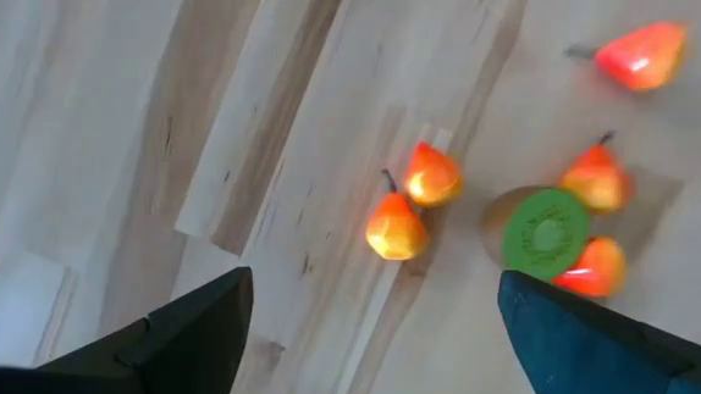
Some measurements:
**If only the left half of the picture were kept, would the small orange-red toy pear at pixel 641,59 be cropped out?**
yes

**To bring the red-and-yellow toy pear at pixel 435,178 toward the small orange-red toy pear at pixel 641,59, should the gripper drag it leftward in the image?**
no

